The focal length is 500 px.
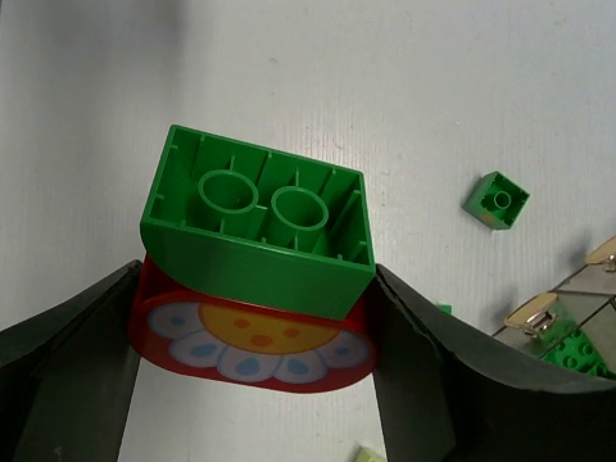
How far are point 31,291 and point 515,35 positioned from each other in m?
0.424

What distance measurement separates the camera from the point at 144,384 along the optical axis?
348 mm

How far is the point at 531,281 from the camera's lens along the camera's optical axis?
15.88 inches

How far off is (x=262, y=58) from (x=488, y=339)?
0.331m

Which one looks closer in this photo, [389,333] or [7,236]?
[389,333]

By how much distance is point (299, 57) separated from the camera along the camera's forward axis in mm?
385

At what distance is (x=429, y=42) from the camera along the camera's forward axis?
0.404 meters

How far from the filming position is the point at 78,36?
35.7 cm

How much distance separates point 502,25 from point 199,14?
24.6cm

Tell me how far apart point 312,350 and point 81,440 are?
0.054m

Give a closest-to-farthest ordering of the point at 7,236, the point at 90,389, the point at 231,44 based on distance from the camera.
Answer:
the point at 90,389, the point at 7,236, the point at 231,44

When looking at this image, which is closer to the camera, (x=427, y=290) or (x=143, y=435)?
(x=143, y=435)

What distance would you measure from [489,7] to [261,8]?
18.9cm

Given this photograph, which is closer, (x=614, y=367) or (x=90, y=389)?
(x=90, y=389)

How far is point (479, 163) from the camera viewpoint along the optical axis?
1.324 ft

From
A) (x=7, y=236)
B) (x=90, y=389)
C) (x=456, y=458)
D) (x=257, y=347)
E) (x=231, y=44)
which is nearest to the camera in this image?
(x=456, y=458)

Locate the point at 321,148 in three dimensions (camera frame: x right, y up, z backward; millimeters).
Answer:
(10, 63, -382)

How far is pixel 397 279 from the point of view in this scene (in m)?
0.133

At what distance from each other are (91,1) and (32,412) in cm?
36.7

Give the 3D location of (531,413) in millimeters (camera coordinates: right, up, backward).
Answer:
(23, -19, -54)

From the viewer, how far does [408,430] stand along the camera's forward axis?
0.337 feet

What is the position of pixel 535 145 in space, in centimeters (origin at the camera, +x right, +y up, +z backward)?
(18.3, 6.9, -41.3)

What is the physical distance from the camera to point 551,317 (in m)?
0.358
